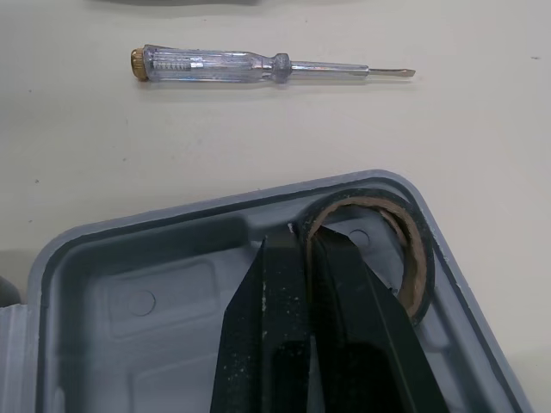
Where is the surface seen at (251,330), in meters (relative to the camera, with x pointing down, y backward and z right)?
(0.022, -0.060, -0.004)

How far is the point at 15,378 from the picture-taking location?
0.082 metres

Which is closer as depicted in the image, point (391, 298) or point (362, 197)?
point (391, 298)

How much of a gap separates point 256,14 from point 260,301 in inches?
6.72

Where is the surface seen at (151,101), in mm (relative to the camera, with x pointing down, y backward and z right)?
(-48, -149, -55)

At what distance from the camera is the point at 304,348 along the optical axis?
0.185 ft

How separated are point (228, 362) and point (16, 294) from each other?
0.292 feet

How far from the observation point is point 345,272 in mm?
70

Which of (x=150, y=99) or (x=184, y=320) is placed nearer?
(x=184, y=320)

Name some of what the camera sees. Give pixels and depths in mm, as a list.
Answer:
- black tape roll (419,257): 96 mm

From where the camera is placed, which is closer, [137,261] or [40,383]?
[40,383]

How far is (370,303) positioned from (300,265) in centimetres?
1.7

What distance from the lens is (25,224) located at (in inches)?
4.68

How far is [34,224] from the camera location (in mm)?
119

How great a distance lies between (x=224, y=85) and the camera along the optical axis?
15.5 centimetres

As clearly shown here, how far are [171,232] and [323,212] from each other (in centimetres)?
4.7

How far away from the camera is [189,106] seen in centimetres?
14.8

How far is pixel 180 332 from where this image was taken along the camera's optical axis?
0.098m
